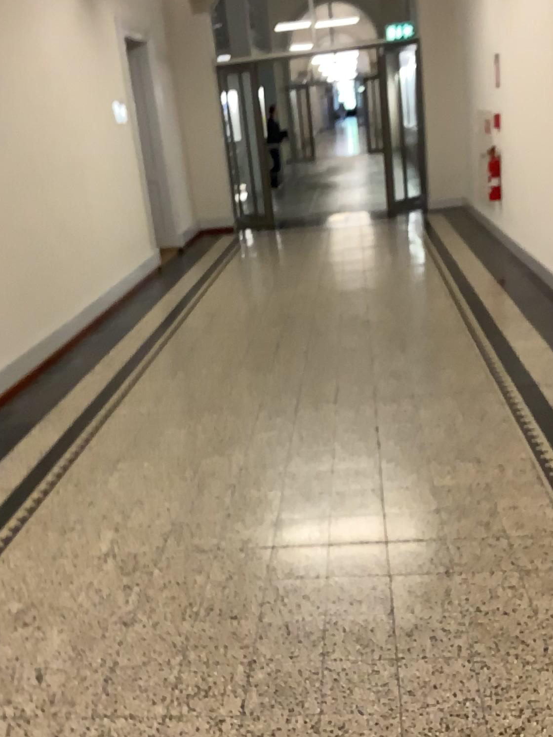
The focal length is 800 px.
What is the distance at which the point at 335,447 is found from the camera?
3561 mm

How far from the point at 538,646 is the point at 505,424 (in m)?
1.55

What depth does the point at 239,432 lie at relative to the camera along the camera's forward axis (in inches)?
151

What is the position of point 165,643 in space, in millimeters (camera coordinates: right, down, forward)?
(-329, 809, 2374)

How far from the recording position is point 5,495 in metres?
3.45

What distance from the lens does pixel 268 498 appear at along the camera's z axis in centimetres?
316

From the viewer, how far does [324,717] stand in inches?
79.9

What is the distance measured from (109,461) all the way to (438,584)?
1.74 meters

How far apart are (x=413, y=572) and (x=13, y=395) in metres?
3.00

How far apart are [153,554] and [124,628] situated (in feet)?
1.38

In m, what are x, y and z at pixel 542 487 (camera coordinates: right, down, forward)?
(0.99, 0.44, 3.01)

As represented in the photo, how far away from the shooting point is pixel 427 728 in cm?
195

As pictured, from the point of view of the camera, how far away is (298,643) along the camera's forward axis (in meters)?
2.31

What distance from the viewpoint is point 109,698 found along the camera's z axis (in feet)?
7.13

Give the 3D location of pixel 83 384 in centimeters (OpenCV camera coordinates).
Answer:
(-116, 10, 480)

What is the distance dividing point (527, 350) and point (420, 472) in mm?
1576

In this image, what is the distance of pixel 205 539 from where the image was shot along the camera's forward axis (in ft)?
9.58
